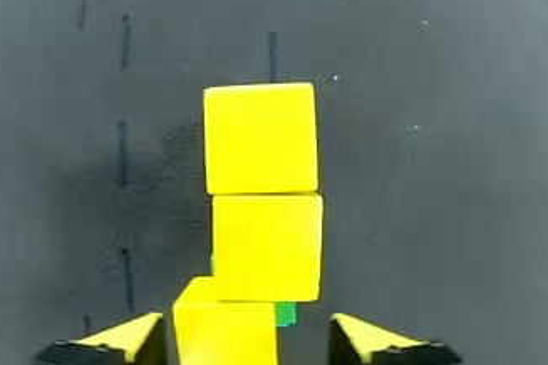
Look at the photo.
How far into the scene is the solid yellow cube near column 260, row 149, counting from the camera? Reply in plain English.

Seen from the camera, the solid yellow cube near column 260, row 149 lies at a depth of 95 millimetres.

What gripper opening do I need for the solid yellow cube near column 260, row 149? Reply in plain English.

The physical width of the solid yellow cube near column 260, row 149 comes out to 30 millimetres.

